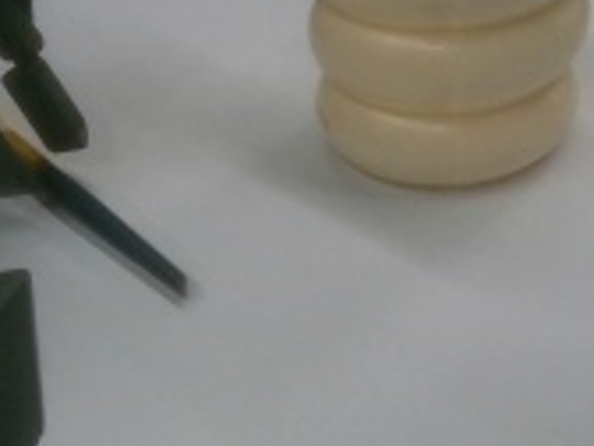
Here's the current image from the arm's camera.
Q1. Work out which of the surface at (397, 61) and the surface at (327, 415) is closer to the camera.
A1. surface at (327, 415)

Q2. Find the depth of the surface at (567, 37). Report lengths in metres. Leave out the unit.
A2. 0.271

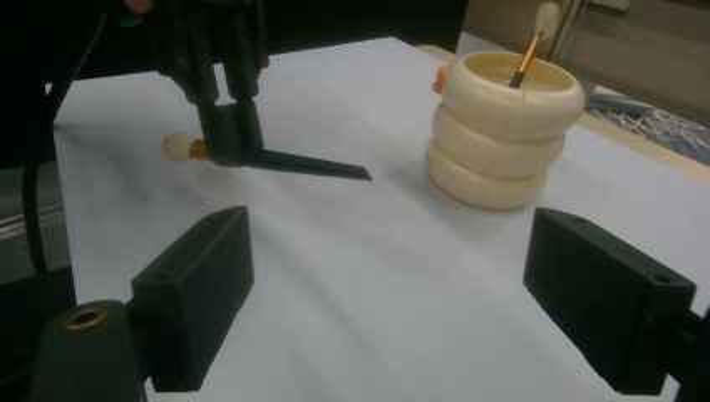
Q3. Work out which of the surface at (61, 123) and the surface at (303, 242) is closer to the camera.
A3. surface at (303, 242)

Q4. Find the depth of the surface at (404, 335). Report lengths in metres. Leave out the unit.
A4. 0.207

